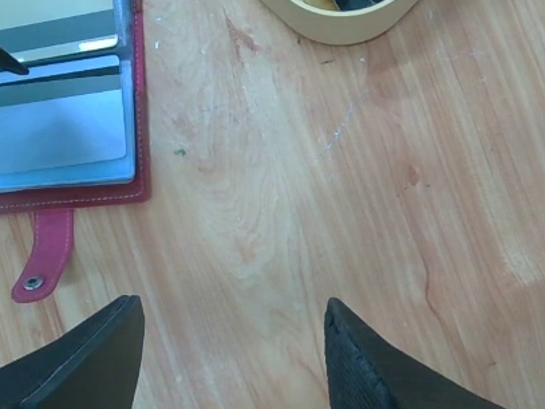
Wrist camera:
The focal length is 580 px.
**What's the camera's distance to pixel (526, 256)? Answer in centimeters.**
About 27.9 centimeters.

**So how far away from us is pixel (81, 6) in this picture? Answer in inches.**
About 11.5 inches.

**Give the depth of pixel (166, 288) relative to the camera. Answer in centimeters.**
About 28.9 centimeters.

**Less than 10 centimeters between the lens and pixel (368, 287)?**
No.

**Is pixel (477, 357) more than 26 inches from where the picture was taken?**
No.

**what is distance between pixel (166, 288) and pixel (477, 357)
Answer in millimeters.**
About 155 millimeters.

